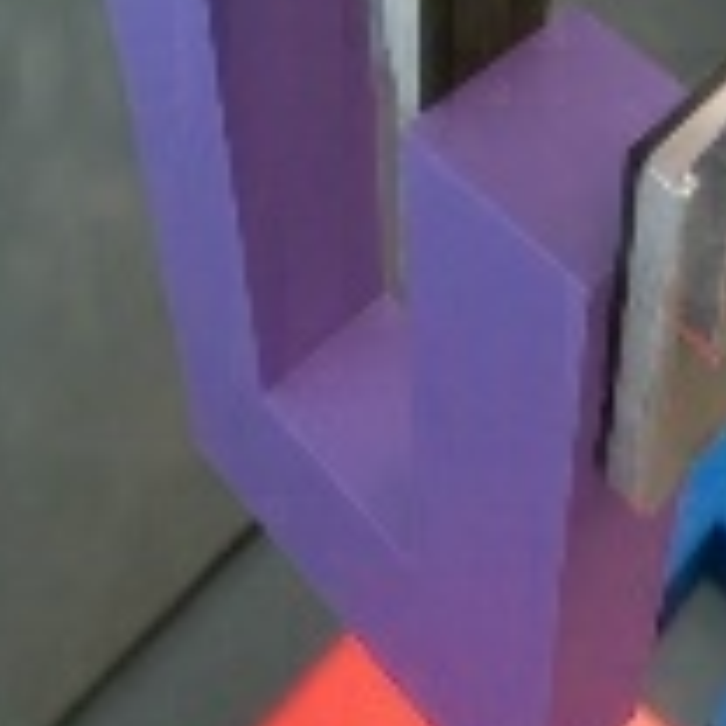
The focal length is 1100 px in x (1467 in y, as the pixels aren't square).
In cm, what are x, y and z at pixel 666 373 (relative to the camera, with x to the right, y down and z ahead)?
(3.6, 0.1, 12.8)

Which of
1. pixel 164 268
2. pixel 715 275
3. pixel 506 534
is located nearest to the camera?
pixel 715 275

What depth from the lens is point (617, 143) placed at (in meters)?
0.140

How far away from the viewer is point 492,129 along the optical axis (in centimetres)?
14.2

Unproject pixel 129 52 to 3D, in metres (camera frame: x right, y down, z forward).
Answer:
(-0.040, -0.040, 0.202)

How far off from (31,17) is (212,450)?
25.4 cm

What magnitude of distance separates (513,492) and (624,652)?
1.86 inches

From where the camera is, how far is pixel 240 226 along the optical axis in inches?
7.72

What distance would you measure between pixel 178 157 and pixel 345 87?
0.031 m

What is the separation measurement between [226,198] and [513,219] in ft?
0.245

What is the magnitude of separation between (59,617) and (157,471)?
6.0 centimetres

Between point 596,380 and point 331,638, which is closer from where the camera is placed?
point 596,380

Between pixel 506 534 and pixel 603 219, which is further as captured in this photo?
pixel 506 534

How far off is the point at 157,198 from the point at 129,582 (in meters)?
0.263

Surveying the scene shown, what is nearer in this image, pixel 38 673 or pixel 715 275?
pixel 715 275

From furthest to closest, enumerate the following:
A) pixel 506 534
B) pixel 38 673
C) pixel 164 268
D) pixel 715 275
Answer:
pixel 38 673 > pixel 164 268 > pixel 506 534 > pixel 715 275

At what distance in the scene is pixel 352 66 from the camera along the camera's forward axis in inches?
7.85

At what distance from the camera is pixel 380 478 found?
20.5cm

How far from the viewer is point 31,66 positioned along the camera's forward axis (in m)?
0.456

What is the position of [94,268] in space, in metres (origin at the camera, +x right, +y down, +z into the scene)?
(-0.107, -0.027, 0.462)

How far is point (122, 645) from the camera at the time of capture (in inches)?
17.96

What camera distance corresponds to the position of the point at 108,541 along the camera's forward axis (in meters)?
0.457

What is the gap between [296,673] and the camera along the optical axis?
45.2 centimetres
